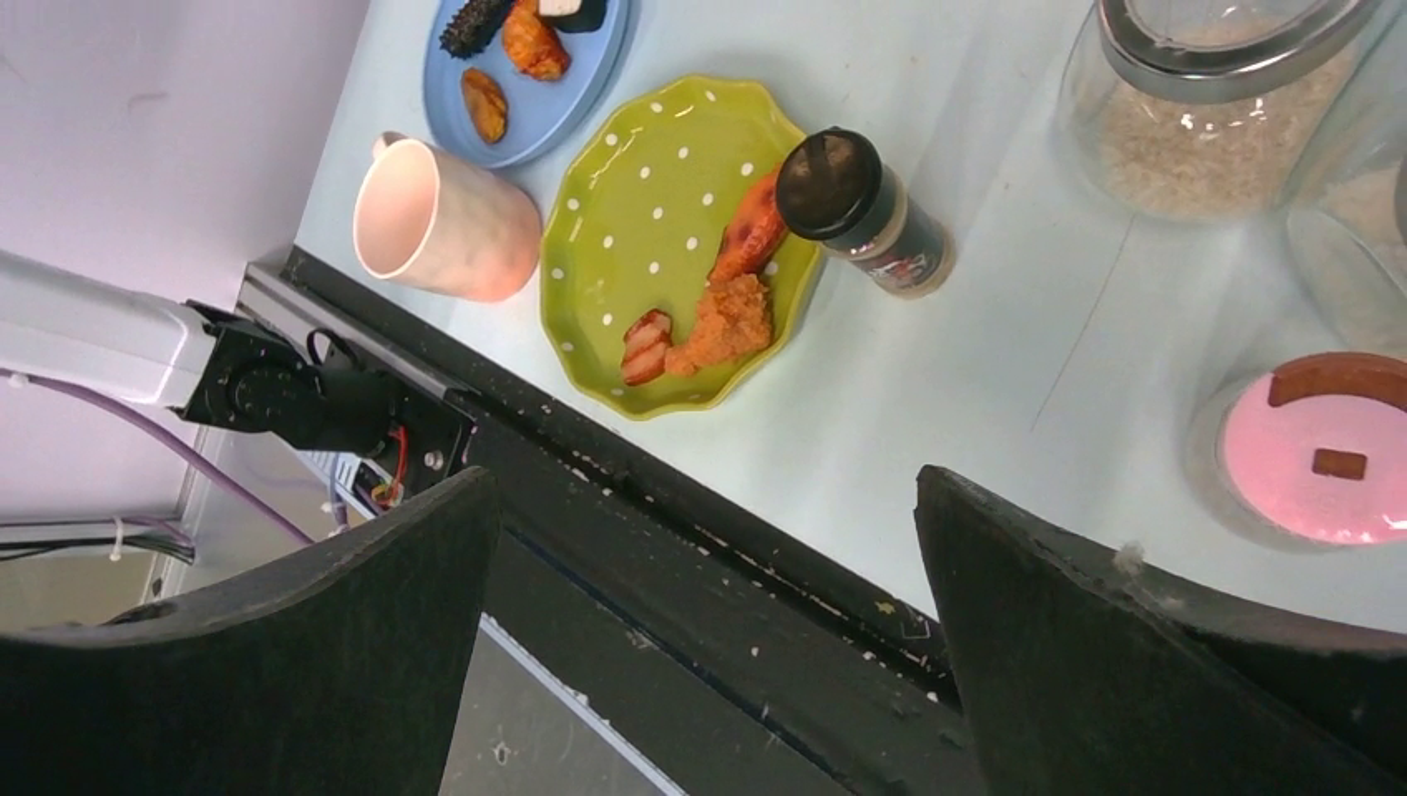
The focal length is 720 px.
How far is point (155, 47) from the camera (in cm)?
60.8
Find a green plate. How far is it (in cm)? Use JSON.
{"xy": [671, 161], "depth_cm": 42.1}
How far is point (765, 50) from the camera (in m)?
0.402
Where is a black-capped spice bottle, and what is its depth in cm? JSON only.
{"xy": [847, 208], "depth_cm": 25.0}
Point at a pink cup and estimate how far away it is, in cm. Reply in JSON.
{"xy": [447, 224], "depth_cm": 41.8}
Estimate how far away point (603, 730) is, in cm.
41.1
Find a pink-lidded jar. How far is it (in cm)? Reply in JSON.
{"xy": [1296, 438], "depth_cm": 17.4}
